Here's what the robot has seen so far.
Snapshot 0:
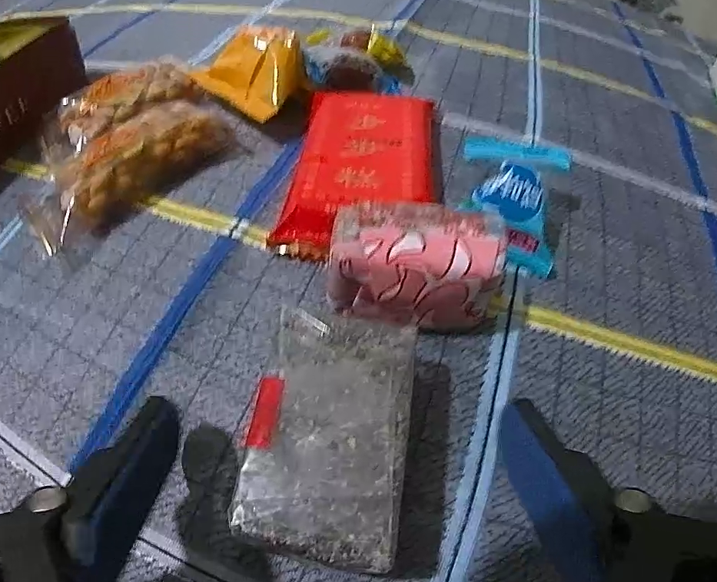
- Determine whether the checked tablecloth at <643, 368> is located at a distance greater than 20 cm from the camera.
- No
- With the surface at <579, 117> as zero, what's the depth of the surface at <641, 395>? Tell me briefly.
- My estimate is -10.3 cm.
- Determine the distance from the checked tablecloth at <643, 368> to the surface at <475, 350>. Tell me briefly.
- That's roughly 6.3 cm.
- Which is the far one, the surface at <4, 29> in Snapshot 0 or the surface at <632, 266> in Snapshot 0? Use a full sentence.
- The surface at <4, 29> in Snapshot 0 is the more distant one.
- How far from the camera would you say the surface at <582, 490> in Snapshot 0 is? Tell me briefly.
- It's about 7.4 cm away.
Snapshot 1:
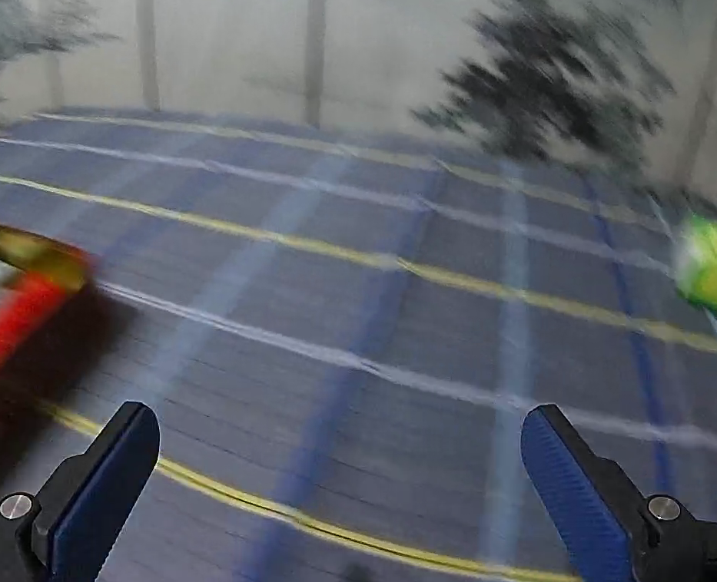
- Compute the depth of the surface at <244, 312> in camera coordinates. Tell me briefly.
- It's about 31.5 cm away.
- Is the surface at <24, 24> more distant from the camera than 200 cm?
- No
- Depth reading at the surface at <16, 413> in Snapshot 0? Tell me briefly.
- Approximately 12.1 cm.
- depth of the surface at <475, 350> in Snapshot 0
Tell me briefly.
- I'd say 14.6 cm.
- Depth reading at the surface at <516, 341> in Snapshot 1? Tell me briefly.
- I'd say 31.5 cm.
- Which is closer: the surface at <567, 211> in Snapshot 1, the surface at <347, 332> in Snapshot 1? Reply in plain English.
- The surface at <347, 332> in Snapshot 1, by the look of it.
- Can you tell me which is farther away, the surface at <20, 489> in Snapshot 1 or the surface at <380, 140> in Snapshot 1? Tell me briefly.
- The surface at <380, 140> in Snapshot 1 is the farther one.
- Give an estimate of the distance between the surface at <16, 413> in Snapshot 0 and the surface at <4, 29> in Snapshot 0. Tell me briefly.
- They're about 28.9 cm apart.
